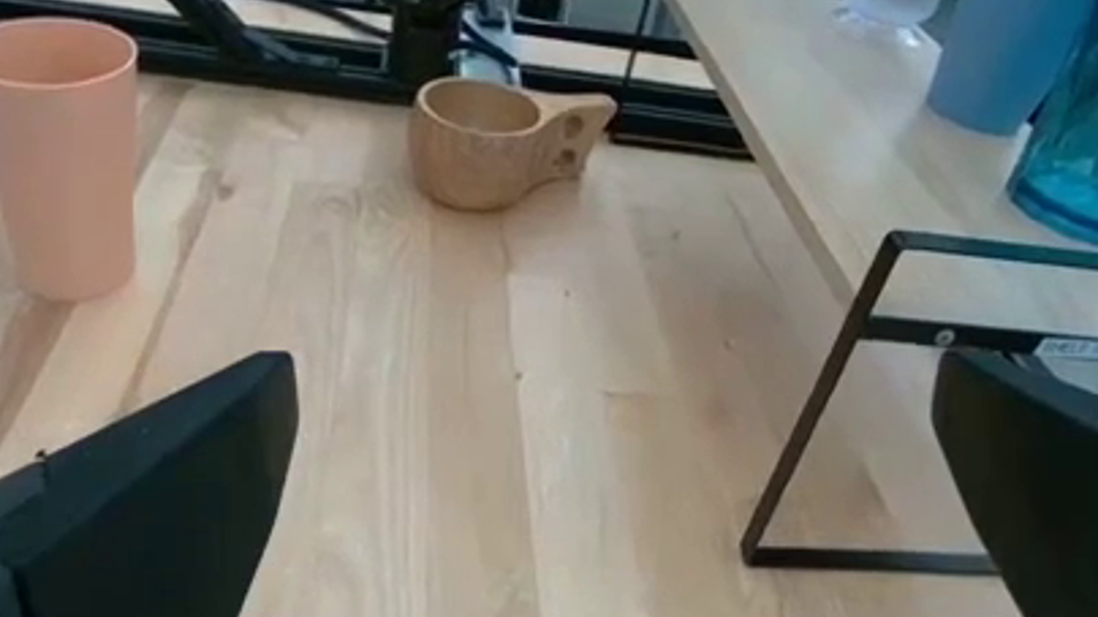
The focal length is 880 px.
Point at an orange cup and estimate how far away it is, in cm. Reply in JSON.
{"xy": [55, 150], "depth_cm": 40.7}
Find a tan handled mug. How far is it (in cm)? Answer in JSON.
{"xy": [498, 142], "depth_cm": 56.9}
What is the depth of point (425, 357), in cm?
47.8
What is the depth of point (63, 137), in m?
0.404
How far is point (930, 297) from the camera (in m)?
0.345
